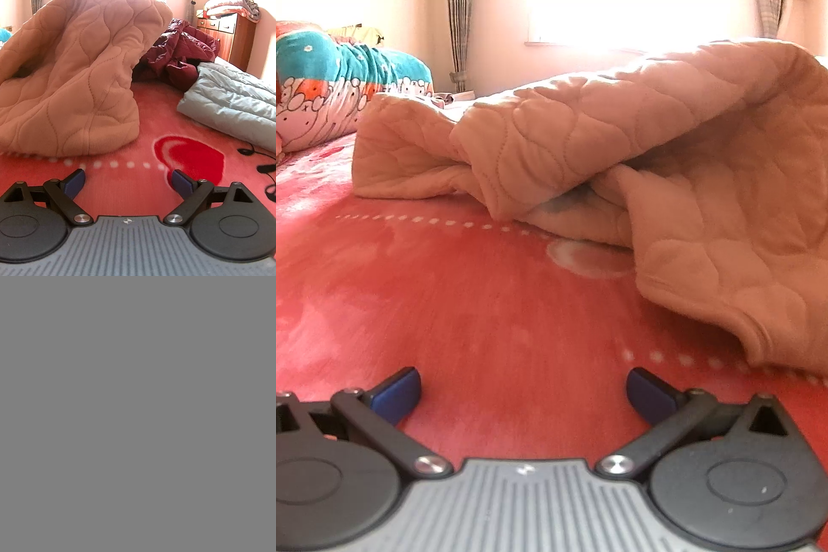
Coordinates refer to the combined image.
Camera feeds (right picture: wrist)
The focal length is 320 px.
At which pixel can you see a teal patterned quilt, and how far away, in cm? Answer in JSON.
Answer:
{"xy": [344, 81], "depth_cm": 56.3}

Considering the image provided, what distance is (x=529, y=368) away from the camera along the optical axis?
0.466 feet

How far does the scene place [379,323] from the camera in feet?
0.53

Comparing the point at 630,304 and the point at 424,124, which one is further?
the point at 424,124

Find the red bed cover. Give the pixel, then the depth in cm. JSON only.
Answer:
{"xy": [442, 297], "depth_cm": 18.0}

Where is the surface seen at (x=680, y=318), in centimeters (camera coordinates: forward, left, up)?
(17.1, -7.4, -2.4)

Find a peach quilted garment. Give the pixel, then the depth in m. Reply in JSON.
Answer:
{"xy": [675, 170], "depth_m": 0.213}

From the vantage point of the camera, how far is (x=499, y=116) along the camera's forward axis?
0.632 feet

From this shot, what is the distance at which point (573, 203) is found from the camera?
0.23 meters

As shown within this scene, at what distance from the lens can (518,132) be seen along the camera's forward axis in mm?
192

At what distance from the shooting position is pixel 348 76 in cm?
57.2

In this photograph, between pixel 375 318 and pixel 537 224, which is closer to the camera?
pixel 375 318

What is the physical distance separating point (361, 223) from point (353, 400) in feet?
0.79

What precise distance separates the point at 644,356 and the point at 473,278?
0.11 metres

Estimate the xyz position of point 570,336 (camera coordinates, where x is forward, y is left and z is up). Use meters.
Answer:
(0.159, -0.009, -0.031)

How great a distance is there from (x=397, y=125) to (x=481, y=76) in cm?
214.3

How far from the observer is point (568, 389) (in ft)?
0.44

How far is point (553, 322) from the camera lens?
0.546ft

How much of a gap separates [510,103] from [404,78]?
900 millimetres

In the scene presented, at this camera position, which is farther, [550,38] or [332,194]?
[550,38]
